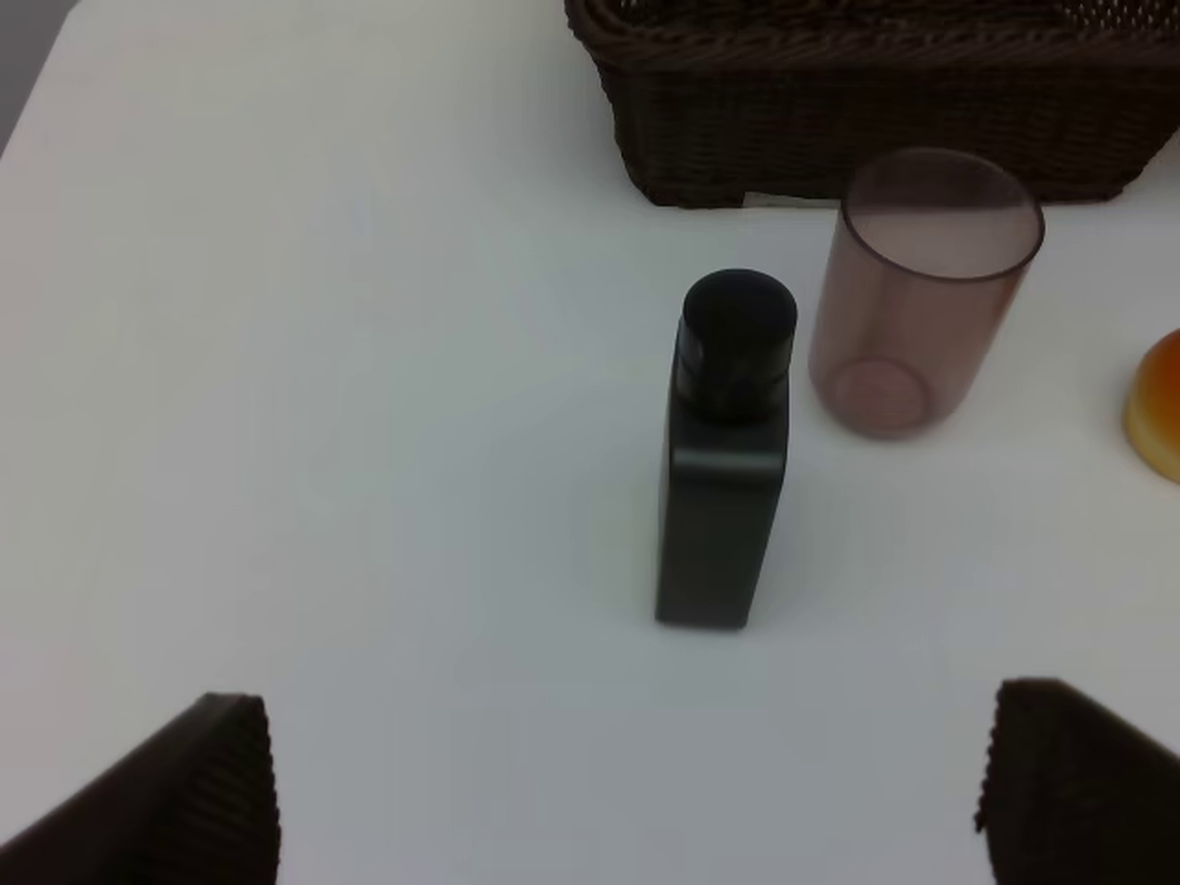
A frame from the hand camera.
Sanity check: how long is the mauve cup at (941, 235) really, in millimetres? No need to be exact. About 106 mm.
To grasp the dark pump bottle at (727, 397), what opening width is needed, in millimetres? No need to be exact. About 34 mm.
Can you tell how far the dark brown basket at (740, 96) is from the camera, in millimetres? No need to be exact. About 445 mm.
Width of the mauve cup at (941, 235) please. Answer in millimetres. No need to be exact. About 61 mm.
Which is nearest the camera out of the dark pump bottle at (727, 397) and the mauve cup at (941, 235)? The dark pump bottle.
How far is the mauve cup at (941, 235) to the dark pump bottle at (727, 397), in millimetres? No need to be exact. About 142 mm.
